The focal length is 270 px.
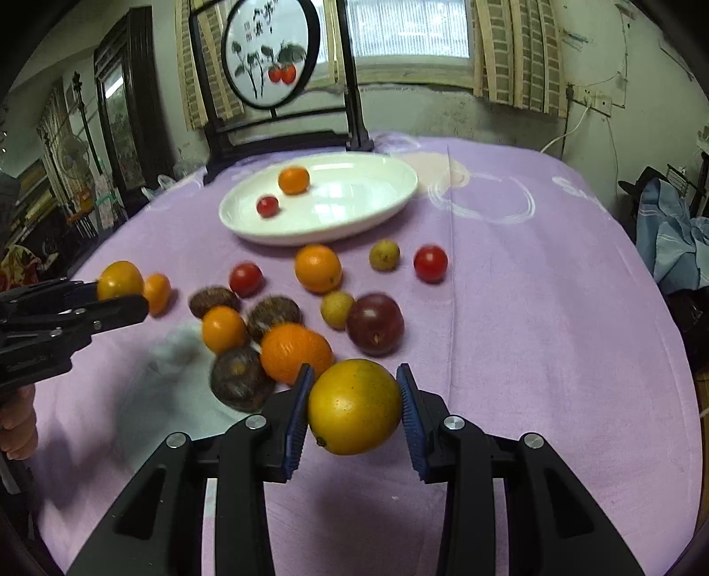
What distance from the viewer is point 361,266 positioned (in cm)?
24.8

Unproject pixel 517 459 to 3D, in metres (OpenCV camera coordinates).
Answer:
(0.047, 0.046, 0.060)

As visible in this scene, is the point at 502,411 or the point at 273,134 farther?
the point at 273,134

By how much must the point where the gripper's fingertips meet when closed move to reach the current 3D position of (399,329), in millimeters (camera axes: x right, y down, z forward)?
(27, -19, 42)

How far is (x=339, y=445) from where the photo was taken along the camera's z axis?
0.088 meters

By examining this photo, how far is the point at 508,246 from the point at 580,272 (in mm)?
84

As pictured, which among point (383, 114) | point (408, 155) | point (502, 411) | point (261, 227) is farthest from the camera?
point (383, 114)

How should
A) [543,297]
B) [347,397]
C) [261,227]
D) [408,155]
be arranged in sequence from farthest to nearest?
[408,155], [261,227], [543,297], [347,397]

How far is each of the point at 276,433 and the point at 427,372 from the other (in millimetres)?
118

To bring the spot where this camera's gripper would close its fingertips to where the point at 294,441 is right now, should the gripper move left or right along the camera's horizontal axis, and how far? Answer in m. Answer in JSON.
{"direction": "left", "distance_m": 0.020}

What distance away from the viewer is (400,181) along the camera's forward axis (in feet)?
1.083

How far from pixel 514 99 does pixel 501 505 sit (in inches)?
37.74

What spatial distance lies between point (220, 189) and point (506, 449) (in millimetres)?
548

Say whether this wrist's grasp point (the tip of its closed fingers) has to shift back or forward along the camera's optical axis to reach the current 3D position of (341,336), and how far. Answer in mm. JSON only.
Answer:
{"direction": "forward", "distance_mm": 67}

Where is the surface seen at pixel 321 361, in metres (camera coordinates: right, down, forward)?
(-0.020, 0.033, 0.151)

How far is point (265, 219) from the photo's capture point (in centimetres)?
32.2

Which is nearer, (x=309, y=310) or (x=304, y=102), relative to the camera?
(x=309, y=310)

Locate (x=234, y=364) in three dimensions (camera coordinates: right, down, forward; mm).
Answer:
(-79, 40, 163)

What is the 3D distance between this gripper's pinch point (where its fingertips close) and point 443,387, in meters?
0.064

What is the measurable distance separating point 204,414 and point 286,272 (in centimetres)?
14.8

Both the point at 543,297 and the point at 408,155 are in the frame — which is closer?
the point at 543,297

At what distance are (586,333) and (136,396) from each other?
376mm

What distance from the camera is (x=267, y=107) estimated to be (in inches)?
16.85

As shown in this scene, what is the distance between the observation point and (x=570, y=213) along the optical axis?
270 millimetres

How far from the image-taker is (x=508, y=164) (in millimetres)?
380

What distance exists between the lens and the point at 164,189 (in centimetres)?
99.6

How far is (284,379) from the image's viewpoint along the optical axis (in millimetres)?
152
